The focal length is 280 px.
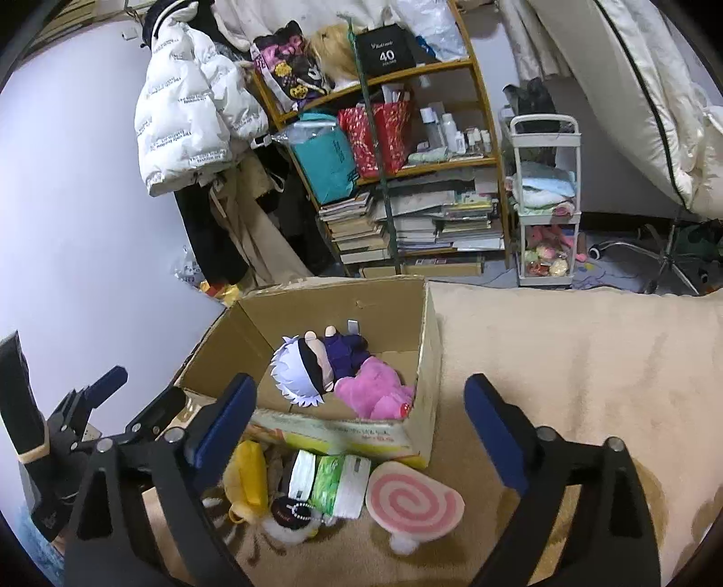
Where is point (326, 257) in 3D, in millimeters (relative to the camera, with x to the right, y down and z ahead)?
(-148, -189, 1233)

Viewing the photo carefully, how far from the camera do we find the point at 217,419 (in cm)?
7.6

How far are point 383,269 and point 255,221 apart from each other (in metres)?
0.554

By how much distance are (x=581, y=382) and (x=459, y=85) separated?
103.7 centimetres

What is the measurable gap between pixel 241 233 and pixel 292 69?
0.653m

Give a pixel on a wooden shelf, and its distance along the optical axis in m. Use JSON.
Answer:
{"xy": [407, 172], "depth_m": 0.829}

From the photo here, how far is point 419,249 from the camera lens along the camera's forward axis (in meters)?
1.023

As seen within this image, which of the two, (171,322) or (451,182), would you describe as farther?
(171,322)

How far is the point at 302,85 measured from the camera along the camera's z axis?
0.708 m

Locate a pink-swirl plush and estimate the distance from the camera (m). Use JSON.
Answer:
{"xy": [414, 499], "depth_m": 0.163}

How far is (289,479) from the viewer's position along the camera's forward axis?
19.8cm

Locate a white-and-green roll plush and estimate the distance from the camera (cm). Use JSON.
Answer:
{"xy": [348, 487], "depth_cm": 17.6}

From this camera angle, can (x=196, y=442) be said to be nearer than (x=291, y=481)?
Yes

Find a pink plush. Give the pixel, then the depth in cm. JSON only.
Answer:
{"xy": [371, 391], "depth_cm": 25.3}

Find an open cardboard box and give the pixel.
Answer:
(432, 361)

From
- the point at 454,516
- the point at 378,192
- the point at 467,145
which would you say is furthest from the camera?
the point at 378,192

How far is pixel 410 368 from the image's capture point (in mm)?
306

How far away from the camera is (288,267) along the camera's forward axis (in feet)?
3.735

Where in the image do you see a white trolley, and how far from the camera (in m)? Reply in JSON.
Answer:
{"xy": [549, 203], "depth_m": 0.601}

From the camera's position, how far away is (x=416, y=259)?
109.0 centimetres

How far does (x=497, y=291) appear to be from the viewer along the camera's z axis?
1.185 ft

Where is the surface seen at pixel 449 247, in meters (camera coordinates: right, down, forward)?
(0.330, -0.192, 0.977)

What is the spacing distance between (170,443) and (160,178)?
2.621 ft
